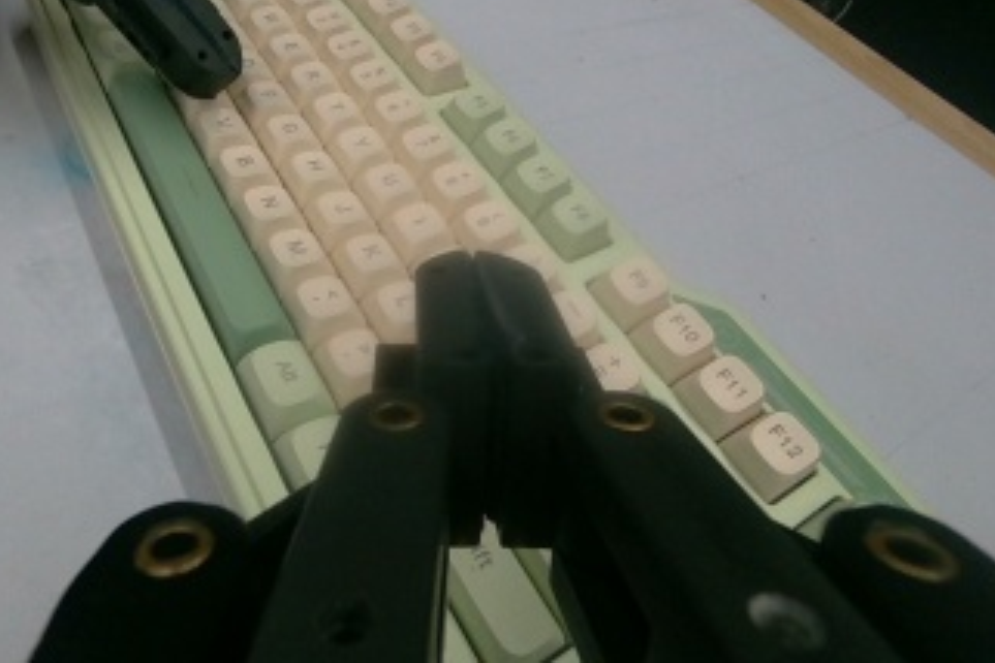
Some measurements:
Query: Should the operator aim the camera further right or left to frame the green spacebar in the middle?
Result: left
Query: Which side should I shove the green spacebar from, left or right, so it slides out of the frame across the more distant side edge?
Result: left
